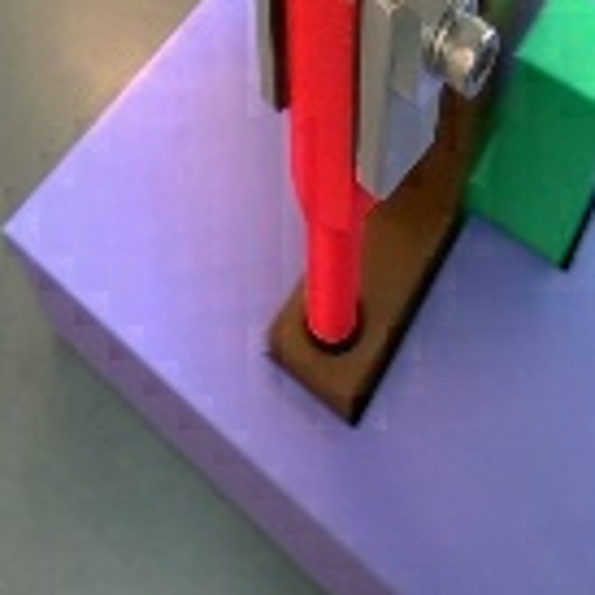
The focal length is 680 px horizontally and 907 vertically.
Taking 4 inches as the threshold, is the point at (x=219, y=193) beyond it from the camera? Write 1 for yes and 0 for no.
1
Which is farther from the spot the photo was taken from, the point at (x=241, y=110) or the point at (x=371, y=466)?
The point at (x=241, y=110)
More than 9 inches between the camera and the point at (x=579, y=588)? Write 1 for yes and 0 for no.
0
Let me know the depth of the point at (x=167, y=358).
8.4 inches
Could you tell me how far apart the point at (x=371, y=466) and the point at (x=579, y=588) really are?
2.4 inches
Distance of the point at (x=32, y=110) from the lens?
12.9 inches
